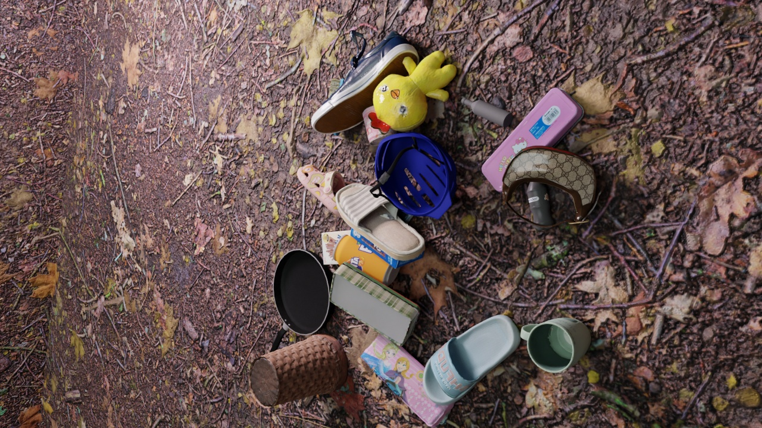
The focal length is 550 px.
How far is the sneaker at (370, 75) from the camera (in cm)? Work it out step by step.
Edges: (406, 38), (316, 131)
Actual size parallel to the image plane: about 29.2 cm
Apparent size = sqrt((406 - 316)^2 + (131 - 38)^2) = 129 px
Depth = focal length * actual size / apparent size = 550 * 29.2 / 129 = 124.5 cm
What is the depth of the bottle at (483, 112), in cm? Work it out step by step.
Edges: (461, 98), (512, 122)
Actual size parallel to the image plane: about 10.9 cm
Apparent size = sqrt((512 - 461)^2 + (122 - 98)^2) = 56 px
Depth = focal length * actual size / apparent size = 550 * 10.9 / 56 = 107.1 cm
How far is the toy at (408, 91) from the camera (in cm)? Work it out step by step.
Edges: (371, 125), (445, 56)
Actual size parallel to the image plane: about 21.2 cm
Apparent size = sqrt((445 - 371)^2 + (125 - 56)^2) = 101 px
Depth = focal length * actual size / apparent size = 550 * 21.2 / 101 = 115.4 cm
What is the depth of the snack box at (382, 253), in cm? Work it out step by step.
Edges: (349, 233), (422, 256)
Actual size parallel to the image plane: about 16.9 cm
Apparent size = sqrt((422 - 349)^2 + (256 - 233)^2) = 77 px
Depth = focal length * actual size / apparent size = 550 * 16.9 / 77 = 120.7 cm
